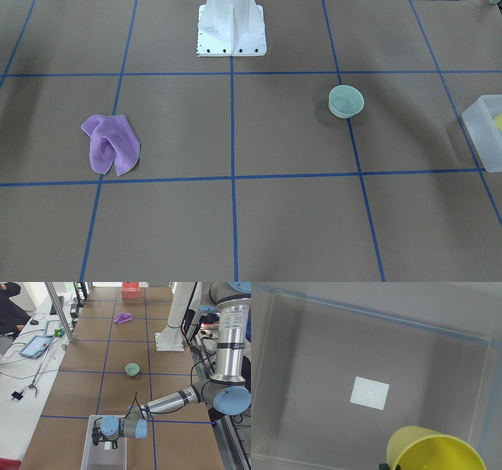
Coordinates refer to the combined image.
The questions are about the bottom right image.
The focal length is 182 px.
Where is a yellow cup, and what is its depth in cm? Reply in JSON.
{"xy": [435, 452], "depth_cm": 21.9}
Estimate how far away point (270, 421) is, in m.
0.235
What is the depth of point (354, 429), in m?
0.241
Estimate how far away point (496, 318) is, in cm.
24.6
